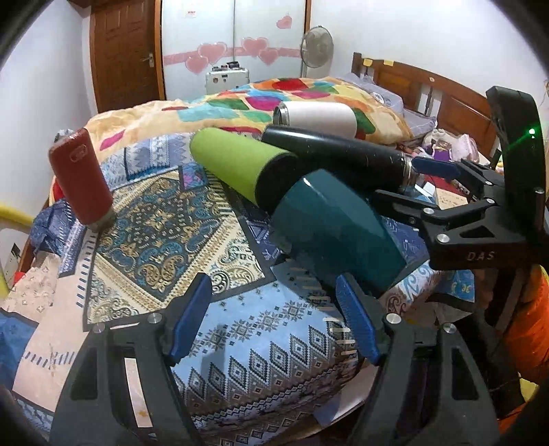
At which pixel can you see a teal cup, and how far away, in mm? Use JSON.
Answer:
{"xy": [329, 226], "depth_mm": 126}

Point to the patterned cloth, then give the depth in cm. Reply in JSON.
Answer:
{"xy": [164, 220], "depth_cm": 21.8}

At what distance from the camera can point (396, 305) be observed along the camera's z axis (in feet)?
0.46

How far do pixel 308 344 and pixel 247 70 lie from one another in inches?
74.18

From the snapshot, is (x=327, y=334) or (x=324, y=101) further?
(x=324, y=101)

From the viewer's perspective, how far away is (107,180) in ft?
1.27

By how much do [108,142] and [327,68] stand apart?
2.00m

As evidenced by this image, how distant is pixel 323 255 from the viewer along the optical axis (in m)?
0.13

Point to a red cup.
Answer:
(80, 178)

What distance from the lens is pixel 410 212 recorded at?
0.387ft

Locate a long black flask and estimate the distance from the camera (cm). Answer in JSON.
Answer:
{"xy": [336, 151], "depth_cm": 23.6}

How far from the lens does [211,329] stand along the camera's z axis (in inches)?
5.13

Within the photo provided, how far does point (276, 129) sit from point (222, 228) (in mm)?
148

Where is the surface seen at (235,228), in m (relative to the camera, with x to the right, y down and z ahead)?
(-0.040, 0.008, 0.208)

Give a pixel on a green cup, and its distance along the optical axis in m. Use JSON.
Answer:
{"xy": [240, 165], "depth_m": 0.204}

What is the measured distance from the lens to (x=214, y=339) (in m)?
0.12

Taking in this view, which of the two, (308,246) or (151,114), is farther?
(151,114)

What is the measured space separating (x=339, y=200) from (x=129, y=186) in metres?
0.32

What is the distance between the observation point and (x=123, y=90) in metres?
1.65

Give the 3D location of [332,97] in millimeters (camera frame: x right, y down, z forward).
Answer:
(268, -580, 844)

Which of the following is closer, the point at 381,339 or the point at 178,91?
the point at 381,339

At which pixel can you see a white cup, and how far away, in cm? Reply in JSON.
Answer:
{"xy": [315, 117], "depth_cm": 30.5}

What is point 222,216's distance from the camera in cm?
22.1
